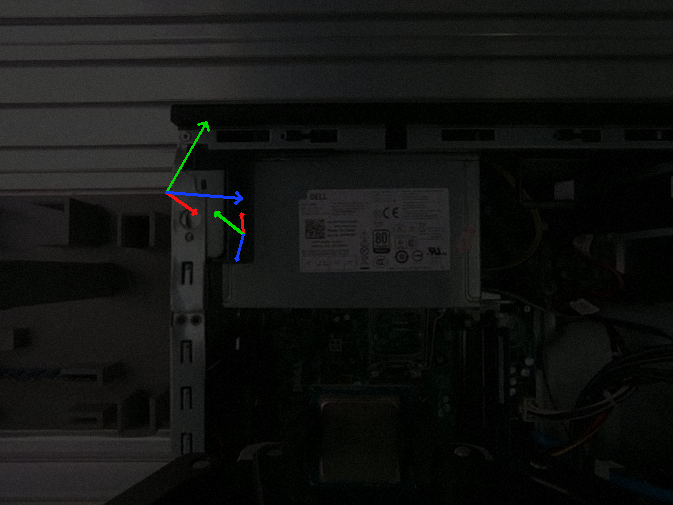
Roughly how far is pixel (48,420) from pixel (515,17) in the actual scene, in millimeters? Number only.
555
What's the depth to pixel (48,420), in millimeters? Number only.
364
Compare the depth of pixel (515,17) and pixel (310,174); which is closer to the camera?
pixel (310,174)
